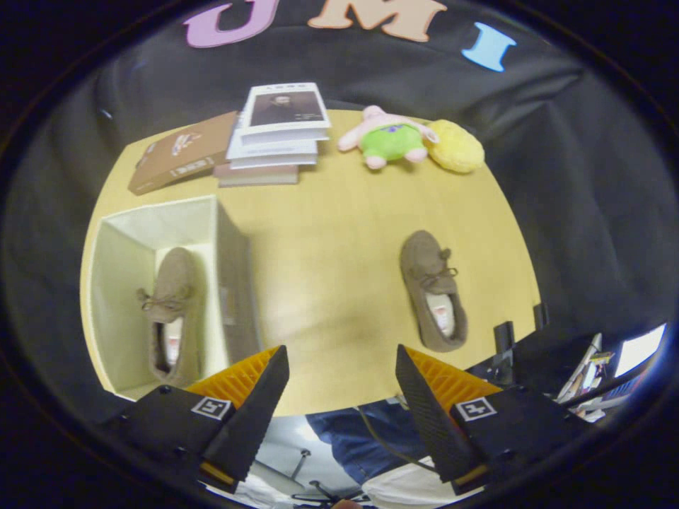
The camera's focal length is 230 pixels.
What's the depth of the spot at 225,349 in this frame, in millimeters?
177 mm
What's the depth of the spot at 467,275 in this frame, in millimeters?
427 mm
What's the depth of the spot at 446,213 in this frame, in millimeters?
475 mm
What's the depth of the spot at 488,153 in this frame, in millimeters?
859 mm
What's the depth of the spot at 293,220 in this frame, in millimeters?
419 mm
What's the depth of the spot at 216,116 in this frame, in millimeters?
582 mm
